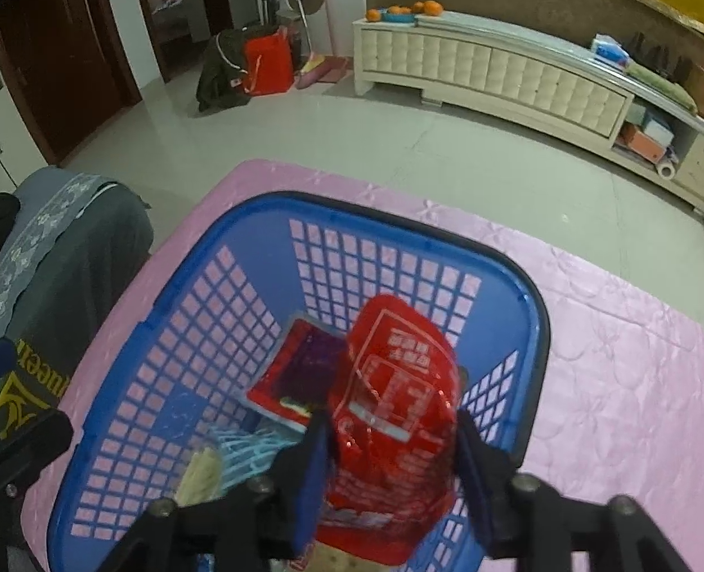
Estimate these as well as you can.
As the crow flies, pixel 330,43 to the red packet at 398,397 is 79 in.
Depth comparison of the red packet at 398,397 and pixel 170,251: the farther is pixel 170,251.
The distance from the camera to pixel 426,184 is 41 in.
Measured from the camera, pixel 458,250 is 6 in away.
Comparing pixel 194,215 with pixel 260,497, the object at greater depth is pixel 194,215.
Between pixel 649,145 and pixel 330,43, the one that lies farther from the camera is pixel 330,43.
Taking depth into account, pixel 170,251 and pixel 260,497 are 14 in apart.
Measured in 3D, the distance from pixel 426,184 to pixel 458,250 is 37 in.
